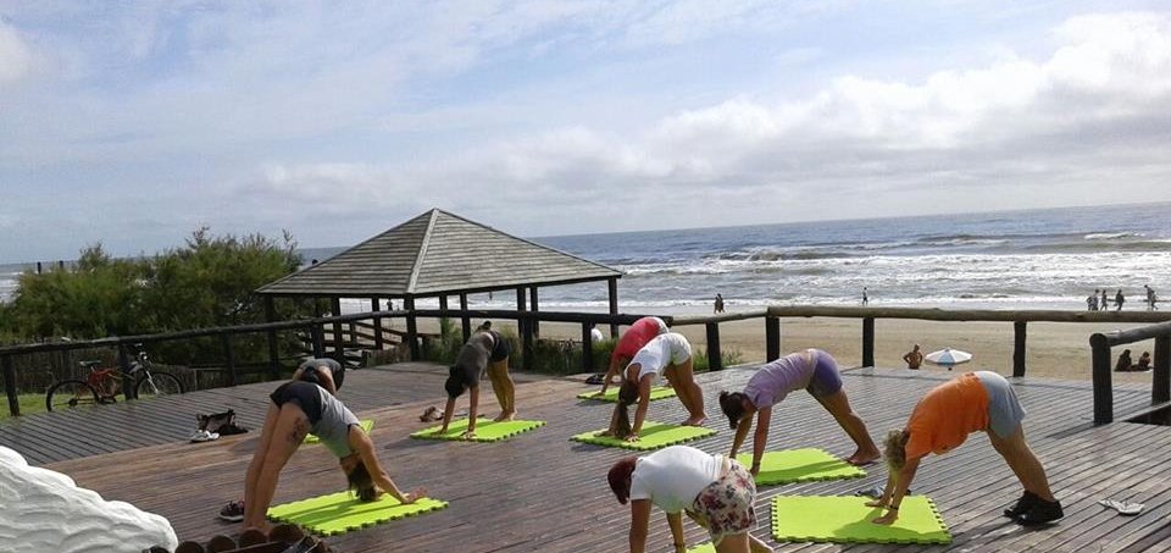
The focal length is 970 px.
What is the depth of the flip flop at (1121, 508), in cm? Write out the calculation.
Endpoints: (1098, 503), (1145, 508)
Physical span: about 28.3 cm
Span in pixels = sqrt((1145 - 1098)^2 + (508 - 503)^2) = 47 px
Depth = focal length * physical span / span in pixels = 970 * 28.3 / 47 = 584.1 cm
